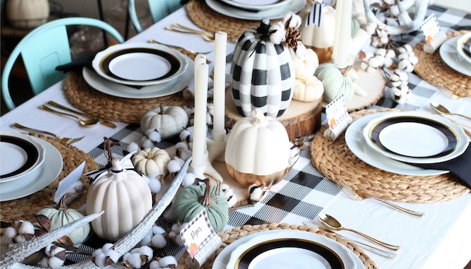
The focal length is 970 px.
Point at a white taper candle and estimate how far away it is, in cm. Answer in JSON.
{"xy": [219, 87], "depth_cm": 202.5}
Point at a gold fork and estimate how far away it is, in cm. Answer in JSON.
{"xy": [365, 196], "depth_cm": 205.7}
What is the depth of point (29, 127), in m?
2.27
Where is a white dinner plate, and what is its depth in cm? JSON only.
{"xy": [143, 90], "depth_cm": 235.7}
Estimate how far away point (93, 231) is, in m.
1.92
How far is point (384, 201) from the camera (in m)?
2.04
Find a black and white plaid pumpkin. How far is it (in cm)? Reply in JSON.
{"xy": [261, 73], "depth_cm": 208.0}
